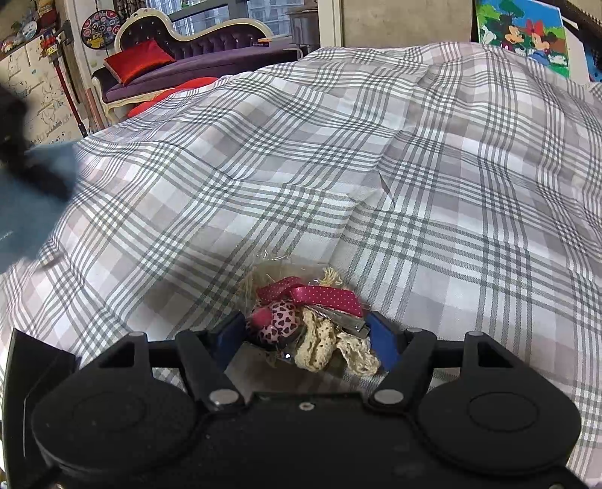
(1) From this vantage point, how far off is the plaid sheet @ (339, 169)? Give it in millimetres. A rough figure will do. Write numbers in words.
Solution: Two hundred eighty millimetres.
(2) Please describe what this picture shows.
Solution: A black gripper with blue fingertips is positioned at a clear plastic packet of small items, including a dark pink polka-dot ribbon, on a plaid cloth, with a purple tufted sofa and a colorful cartoon picture in the background.
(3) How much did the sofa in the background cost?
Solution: The photo cannot show that.
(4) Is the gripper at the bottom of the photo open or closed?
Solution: The gripper appears to be open.
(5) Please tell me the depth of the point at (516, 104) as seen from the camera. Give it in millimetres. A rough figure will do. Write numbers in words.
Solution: Two hundred seventy-seven millimetres.
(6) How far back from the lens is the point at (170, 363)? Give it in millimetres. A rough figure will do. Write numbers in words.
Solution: Eighty-one millimetres.
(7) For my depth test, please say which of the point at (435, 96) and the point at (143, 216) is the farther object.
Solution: The point at (435, 96).
